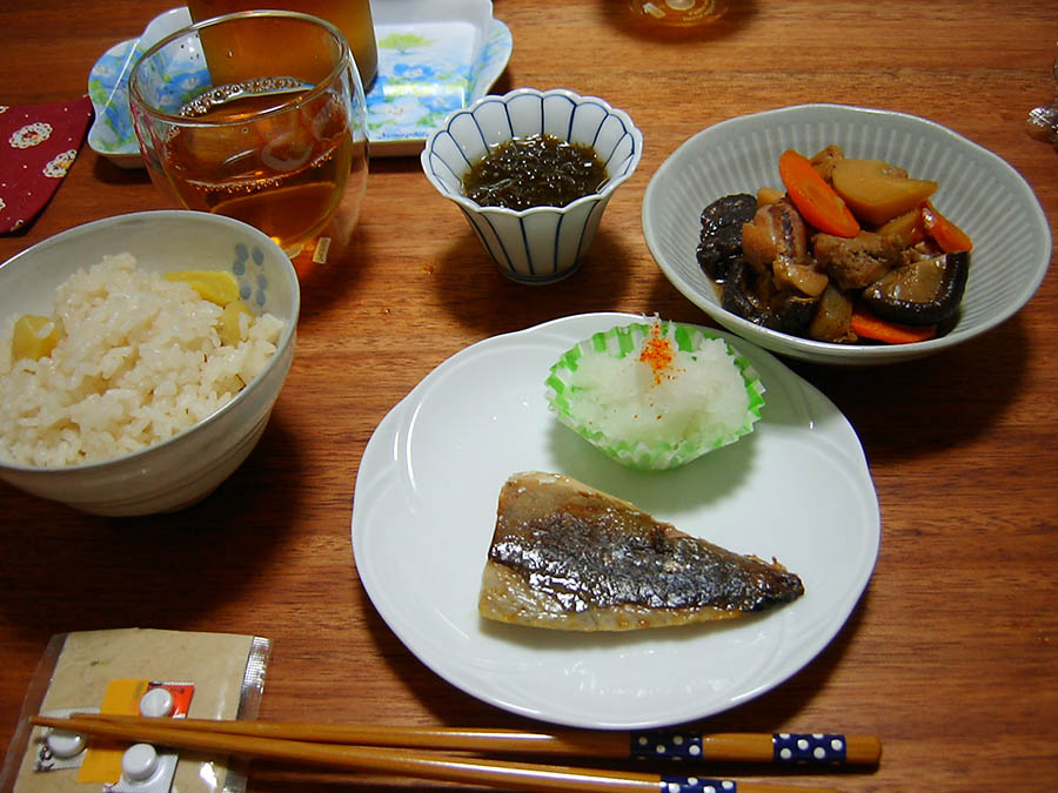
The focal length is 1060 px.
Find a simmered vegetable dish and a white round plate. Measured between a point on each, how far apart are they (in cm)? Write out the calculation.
Simmered vegetable dish: at (838, 251), depth: about 38.1 cm
White round plate: at (700, 497), depth: about 35.3 cm
Offset across the image: about 10.2 cm
Depth offset = 38.1 - 35.3 = 2.8 cm
Distance = sqrt(offset across the image^2 + depth offset^2) = sqrt(10.2^2 + 2.8^2) = 10.6 cm
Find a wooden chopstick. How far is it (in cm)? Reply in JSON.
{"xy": [564, 743], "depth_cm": 30.1}
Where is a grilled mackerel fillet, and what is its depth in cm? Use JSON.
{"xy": [613, 565], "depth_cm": 32.5}
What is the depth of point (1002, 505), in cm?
35.3
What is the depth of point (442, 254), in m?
0.448
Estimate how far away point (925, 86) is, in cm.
51.4
